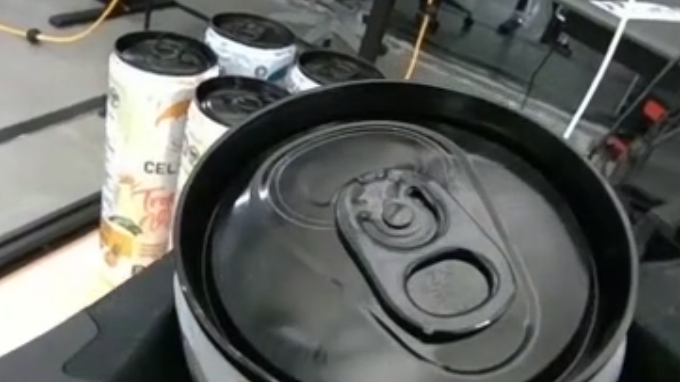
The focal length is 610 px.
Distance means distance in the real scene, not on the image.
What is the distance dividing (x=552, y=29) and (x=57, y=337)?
3.809ft

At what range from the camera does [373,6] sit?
2.21 metres

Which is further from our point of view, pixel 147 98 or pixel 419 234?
pixel 147 98

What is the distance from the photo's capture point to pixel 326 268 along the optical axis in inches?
3.04

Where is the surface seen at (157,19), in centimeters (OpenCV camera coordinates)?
(-91.3, -85.5, 294.4)

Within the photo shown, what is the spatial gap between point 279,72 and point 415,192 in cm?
29.0

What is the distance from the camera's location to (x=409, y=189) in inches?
3.30

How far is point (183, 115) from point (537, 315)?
26.3 cm

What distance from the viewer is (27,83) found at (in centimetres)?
219.7

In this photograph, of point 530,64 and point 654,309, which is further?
point 530,64

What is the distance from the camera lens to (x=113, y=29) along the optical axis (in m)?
2.75

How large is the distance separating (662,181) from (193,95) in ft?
1.36

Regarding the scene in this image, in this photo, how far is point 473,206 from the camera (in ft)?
0.27

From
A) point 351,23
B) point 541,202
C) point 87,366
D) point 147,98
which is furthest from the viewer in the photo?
point 351,23

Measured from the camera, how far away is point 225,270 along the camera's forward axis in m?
0.08

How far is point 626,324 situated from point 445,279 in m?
0.02

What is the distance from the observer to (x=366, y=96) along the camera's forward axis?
0.298 feet

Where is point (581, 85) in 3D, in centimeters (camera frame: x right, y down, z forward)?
(136.0, -60.2, 350.3)

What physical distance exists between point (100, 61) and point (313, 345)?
8.797ft

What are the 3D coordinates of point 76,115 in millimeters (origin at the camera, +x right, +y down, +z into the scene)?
(-946, -269, 2114)

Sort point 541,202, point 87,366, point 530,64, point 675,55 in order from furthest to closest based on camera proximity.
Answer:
1. point 530,64
2. point 675,55
3. point 541,202
4. point 87,366

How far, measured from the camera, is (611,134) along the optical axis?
2981mm

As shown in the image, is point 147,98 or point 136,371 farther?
point 147,98
